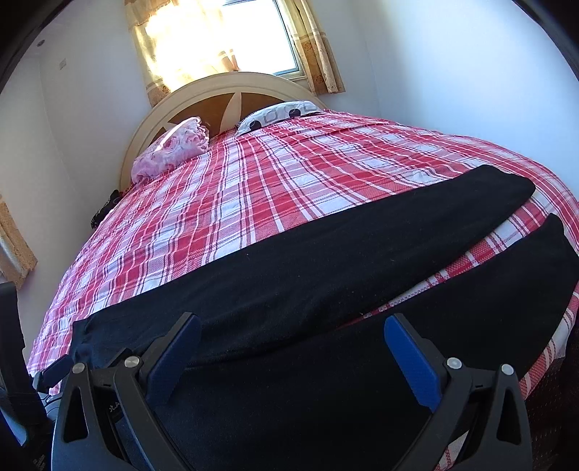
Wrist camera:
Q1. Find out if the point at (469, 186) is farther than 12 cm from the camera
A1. Yes.

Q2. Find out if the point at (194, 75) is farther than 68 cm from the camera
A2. Yes.

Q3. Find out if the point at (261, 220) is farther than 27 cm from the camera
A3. Yes.

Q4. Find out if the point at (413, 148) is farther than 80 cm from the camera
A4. No.

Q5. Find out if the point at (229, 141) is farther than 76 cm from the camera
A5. Yes.

